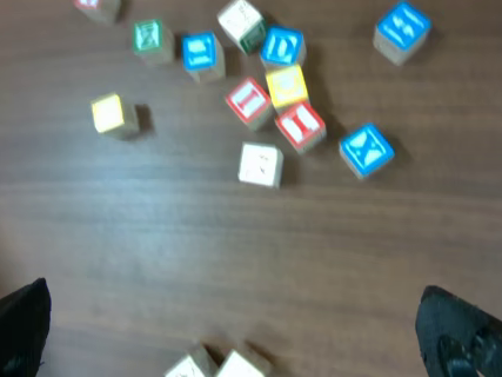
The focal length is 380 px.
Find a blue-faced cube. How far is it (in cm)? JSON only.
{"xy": [403, 28], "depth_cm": 29.8}
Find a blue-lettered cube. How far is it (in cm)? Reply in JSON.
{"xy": [282, 52], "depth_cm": 32.1}
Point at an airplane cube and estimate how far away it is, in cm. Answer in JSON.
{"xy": [301, 125], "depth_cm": 30.8}
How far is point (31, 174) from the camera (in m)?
0.409
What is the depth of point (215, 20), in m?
0.378
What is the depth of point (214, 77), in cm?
36.2
